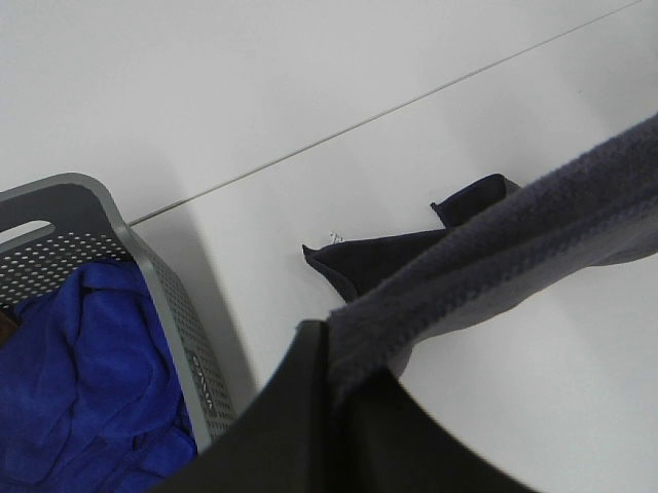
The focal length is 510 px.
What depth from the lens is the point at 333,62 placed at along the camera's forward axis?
0.692m

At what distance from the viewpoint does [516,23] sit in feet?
2.259

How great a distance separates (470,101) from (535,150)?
0.335 ft

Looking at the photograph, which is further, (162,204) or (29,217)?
(162,204)

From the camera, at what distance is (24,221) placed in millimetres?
448

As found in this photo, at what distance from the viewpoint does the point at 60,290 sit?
0.499 metres

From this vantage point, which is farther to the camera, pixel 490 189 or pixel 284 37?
pixel 284 37

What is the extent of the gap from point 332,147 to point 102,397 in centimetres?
37.2

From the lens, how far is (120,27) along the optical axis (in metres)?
0.757

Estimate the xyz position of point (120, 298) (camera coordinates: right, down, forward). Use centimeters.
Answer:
(-19.3, 7.0, 47.8)

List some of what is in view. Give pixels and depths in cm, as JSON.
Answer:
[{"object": "blue cloth", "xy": [83, 370], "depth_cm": 46.3}]

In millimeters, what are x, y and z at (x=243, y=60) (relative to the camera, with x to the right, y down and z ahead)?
(-117, -229, 709)

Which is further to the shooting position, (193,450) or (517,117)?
(517,117)

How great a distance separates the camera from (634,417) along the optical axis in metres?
0.477

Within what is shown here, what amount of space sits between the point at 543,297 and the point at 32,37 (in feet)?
2.589

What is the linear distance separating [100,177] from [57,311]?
0.705ft

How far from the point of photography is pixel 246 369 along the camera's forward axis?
53.0 cm

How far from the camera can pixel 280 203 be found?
1.999 ft
